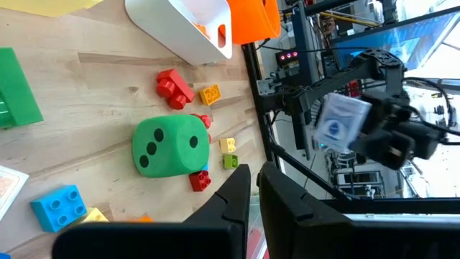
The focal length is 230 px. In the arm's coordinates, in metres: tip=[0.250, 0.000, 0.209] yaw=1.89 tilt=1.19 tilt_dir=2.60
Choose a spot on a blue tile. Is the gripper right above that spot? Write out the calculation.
Blue tile: at (58, 208)
Where the gripper would land: (27, 187)
Error right in the picture: about 0.020 m
Error up in the picture: about -0.017 m
Picture right, in the arm's axes = (cos(yaw), sin(yaw)) = (cos(1.89), sin(1.89)) = (-0.314, 0.949)
Picture up, in the arm's axes = (-sin(yaw), cos(yaw)) = (-0.949, -0.314)
Move = error right * picture right + error up * picture up = 0.020 * (-0.314, 0.949) + (-0.017) * (-0.949, -0.314) = (0.010, 0.024) m
New position = tip + move = (0.250, 0.000) + (0.010, 0.024) = (0.260, 0.024) m
Distance to move = sqrt(0.010^2 + 0.024^2) = 0.026 m
Lined up (within 0.02 m)? 0.026 >= 0.02, so no
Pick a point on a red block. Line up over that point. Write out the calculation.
Red block: at (173, 89)
Where the gripper would land: (27, 187)
Error right in the picture: about 0.151 m
Error up in the picture: about 0.164 m
Picture right, in the arm's axes = (cos(yaw), sin(yaw)) = (cos(1.89), sin(1.89)) = (-0.314, 0.949)
Picture up, in the arm's axes = (-sin(yaw), cos(yaw)) = (-0.949, -0.314)
Move = error right * picture right + error up * picture up = 0.151 * (-0.314, 0.949) + 0.164 * (-0.949, -0.314) = (-0.203, 0.092) m
New position = tip + move = (0.250, 0.000) + (-0.203, 0.092) = (0.047, 0.092) m
Distance to move = sqrt((-0.203)^2 + 0.092^2) = 0.223 m
Lined up before moving (within 0.02 m)? 0.223 >= 0.02, so no
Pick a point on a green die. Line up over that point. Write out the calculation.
Green die: at (169, 139)
Where the gripper would land: (27, 187)
Error right in the picture: about 0.105 m
Error up in the picture: about 0.063 m
Picture right, in the arm's axes = (cos(yaw), sin(yaw)) = (cos(1.89), sin(1.89)) = (-0.314, 0.949)
Picture up, in the arm's axes = (-sin(yaw), cos(yaw)) = (-0.949, -0.314)
Move = error right * picture right + error up * picture up = 0.105 * (-0.314, 0.949) + 0.063 * (-0.949, -0.314) = (-0.093, 0.080) m
New position = tip + move = (0.250, 0.000) + (-0.093, 0.080) = (0.157, 0.080) m
Distance to move = sqrt((-0.093)^2 + 0.080^2) = 0.123 m
Lined up before moving (within 0.02 m)? 0.123 >= 0.02, so no
